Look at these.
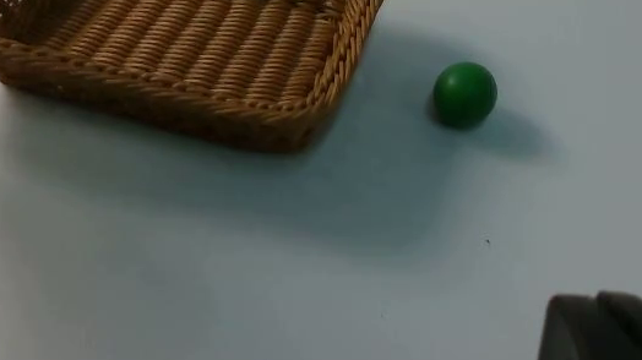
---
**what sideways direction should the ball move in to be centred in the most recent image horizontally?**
Left.

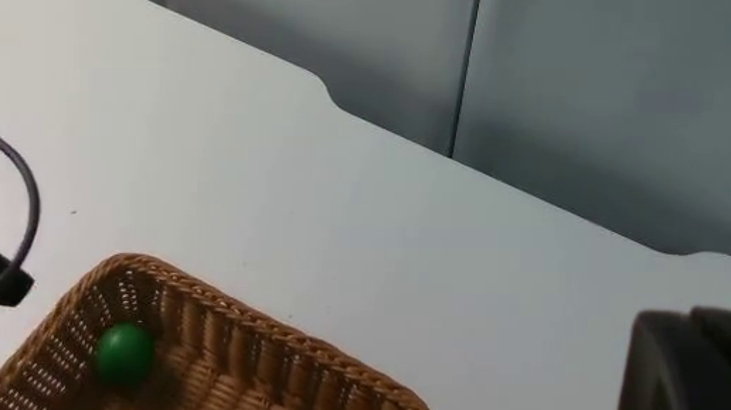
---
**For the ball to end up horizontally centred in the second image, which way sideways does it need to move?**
Right.

